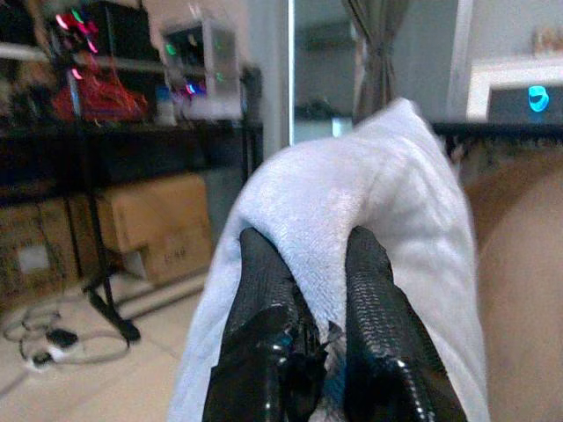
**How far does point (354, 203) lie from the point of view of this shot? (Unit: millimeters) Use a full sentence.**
The estimated depth of point (354, 203) from the camera is 83 mm.

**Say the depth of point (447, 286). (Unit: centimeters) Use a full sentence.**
Point (447, 286) lies at roughly 13.0 cm from the camera.

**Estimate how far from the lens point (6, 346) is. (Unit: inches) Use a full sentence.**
Measured from the camera, point (6, 346) is 42.2 in away.

